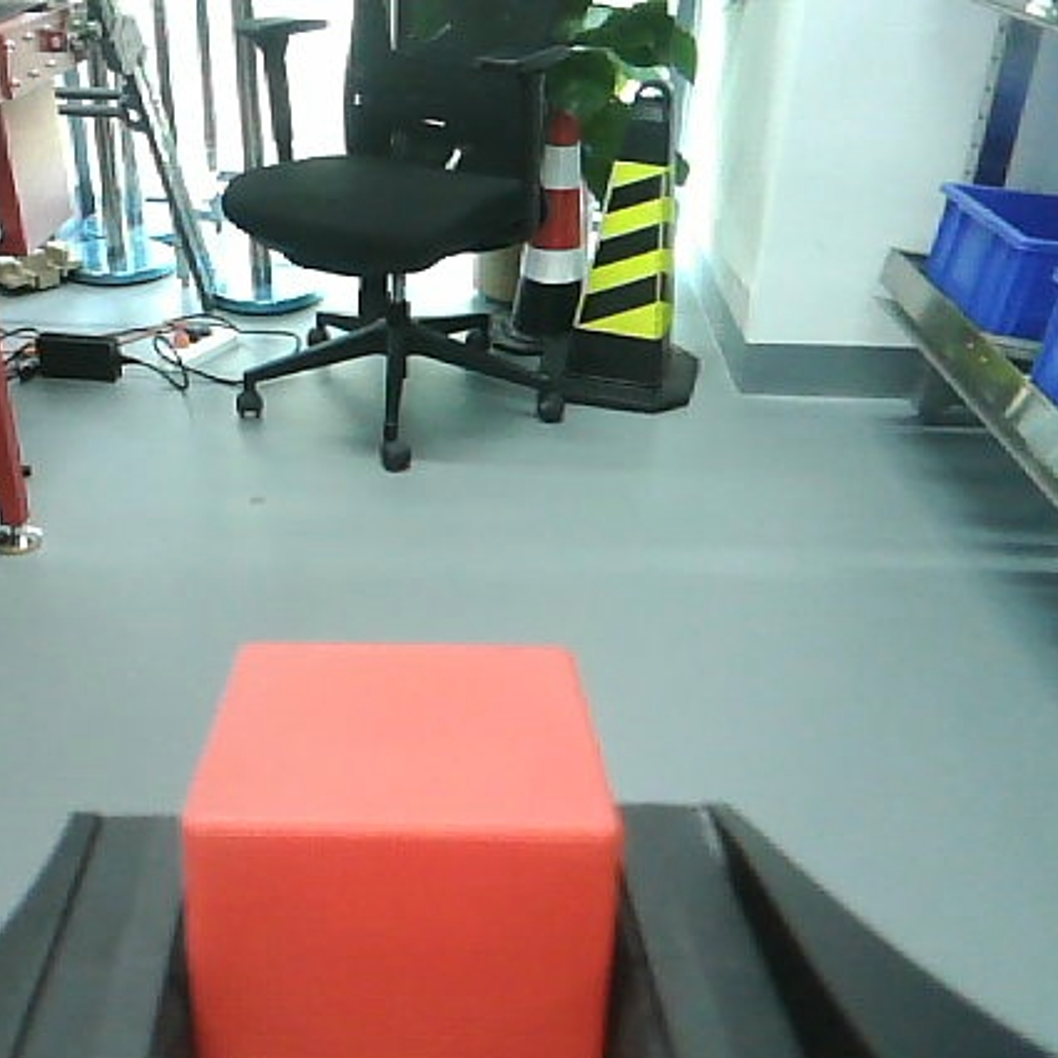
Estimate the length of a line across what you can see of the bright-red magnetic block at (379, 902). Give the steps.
Actual size ≈ 3.2 cm
Endpoints: (188, 898), (614, 907)
Size in the image = √((614 - 188)² + (907 - 898)²) = 426 px
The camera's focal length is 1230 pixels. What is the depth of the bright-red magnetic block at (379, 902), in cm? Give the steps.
Distance from the camera = focal length · actual size / size in the image = 1230 · 3.2 / 426 = 9.2 cm
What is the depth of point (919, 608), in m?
1.931
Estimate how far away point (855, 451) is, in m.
2.415
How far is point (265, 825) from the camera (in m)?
0.090
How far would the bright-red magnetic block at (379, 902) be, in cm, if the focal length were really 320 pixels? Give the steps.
Distance from the camera = focal length · actual size / size in the image = 320 · 3.2 / 426 = 2.4 cm
